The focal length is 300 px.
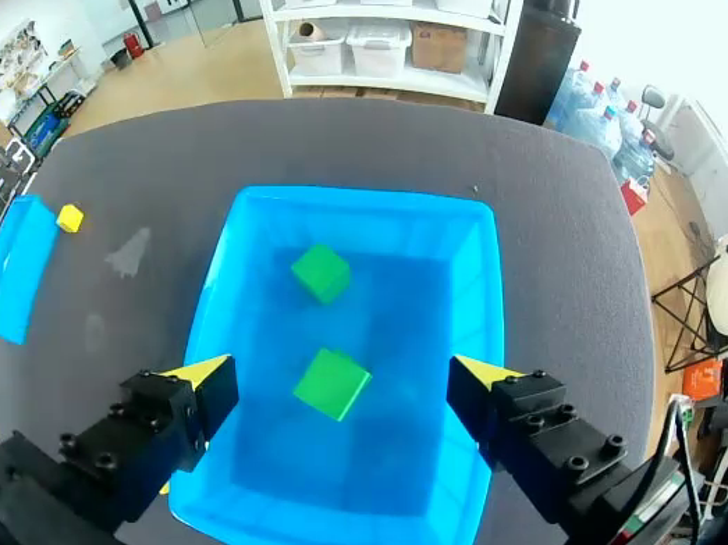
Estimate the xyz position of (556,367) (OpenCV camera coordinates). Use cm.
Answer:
(15.7, 8.0, 19.5)

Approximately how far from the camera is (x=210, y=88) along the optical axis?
157.5 centimetres

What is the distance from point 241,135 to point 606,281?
43.8cm

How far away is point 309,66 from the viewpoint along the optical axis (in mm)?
1202

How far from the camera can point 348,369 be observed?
0.467 feet

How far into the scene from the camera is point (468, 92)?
1184 mm

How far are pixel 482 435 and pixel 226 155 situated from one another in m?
0.351

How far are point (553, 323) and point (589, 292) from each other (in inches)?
2.25

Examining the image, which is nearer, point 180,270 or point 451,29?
point 180,270

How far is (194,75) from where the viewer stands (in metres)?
1.688

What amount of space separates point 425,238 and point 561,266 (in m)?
0.143

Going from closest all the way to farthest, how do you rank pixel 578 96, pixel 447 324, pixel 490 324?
1. pixel 490 324
2. pixel 447 324
3. pixel 578 96

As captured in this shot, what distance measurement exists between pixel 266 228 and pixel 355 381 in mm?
135

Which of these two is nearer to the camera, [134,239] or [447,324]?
[447,324]

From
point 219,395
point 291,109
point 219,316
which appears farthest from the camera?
point 291,109

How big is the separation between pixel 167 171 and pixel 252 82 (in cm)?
177.0

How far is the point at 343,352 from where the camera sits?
20.5cm

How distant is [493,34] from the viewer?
0.960m

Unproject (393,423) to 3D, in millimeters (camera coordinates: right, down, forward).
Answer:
(21, 104, 183)

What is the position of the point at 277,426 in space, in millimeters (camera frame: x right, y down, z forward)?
(-61, 112, 185)

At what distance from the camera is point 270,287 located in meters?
0.227

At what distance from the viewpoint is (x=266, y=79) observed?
61.45 inches
